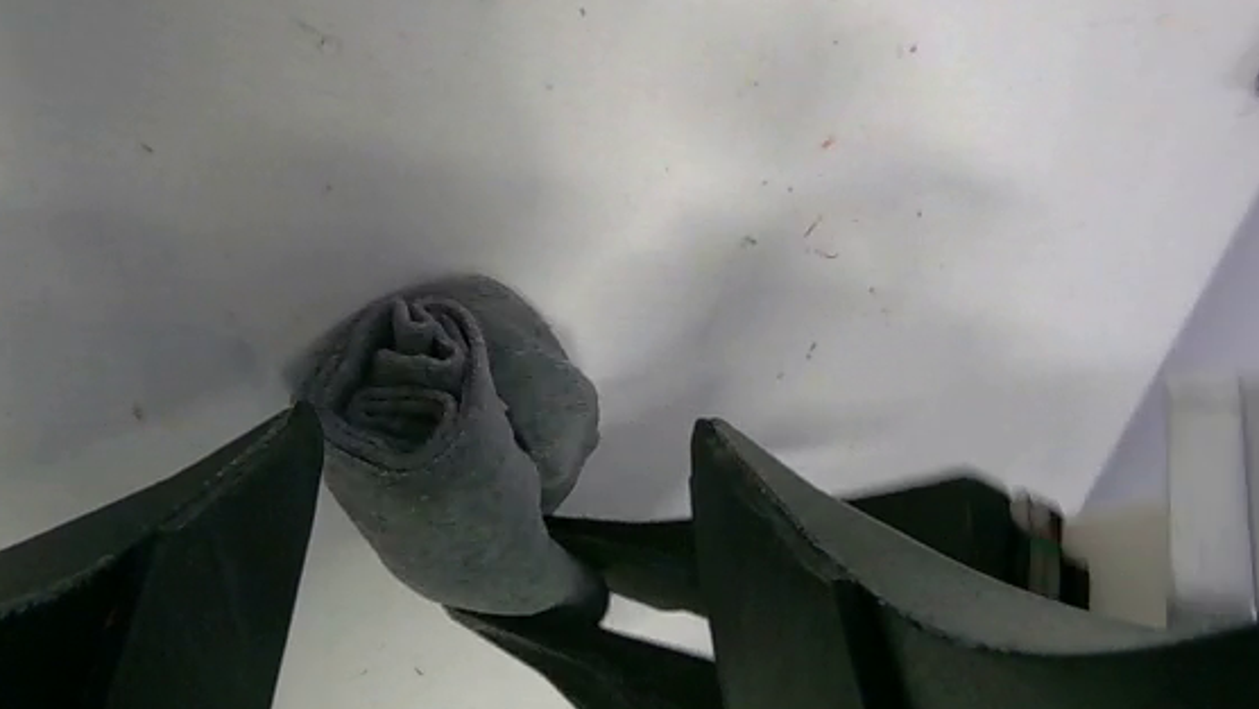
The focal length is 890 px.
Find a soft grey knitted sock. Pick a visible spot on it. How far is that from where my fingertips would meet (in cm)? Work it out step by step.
Where the fingertips would meet: pixel (502, 433), depth ≈ 14.9 cm
Soft grey knitted sock: pixel (447, 395), depth ≈ 17.7 cm
Forward = object depth − fingertip depth = 17.7 − 14.9 = 2.8 cm
Right of the fingertips ≈ -1.2 cm
Down from the fingertips ≈ -0.4 cm
Straight-line distance = √(forward² + right² + down²) = √(2.8² + (-1.2)² + (-0.4)²) = 3.1 cm
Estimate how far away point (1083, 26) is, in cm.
32.8
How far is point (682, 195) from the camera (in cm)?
23.4
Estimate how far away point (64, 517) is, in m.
0.17
